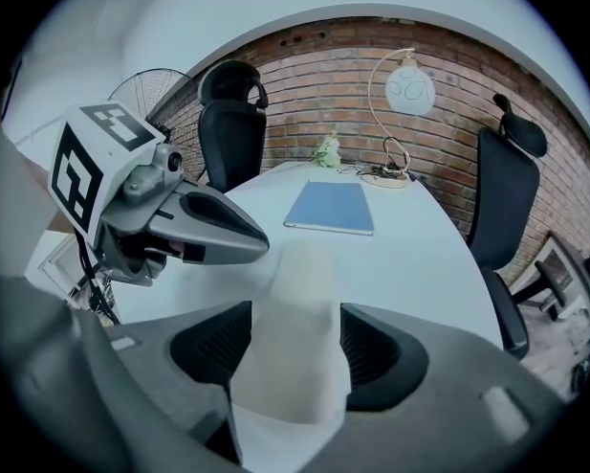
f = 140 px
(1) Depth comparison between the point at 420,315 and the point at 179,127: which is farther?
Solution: Out of the point at 420,315 and the point at 179,127, the one further from the camera is the point at 179,127.
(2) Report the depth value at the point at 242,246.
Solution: In this image, the depth of the point at 242,246 is roughly 11.9 centimeters.
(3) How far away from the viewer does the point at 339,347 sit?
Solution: Looking through the camera, the point at 339,347 is about 10.9 centimeters away.
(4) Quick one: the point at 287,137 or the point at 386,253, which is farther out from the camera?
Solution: Of the point at 386,253 and the point at 287,137, the one farther from the camera is the point at 287,137.
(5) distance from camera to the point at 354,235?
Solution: The point at 354,235 is at a depth of 22.5 centimeters.
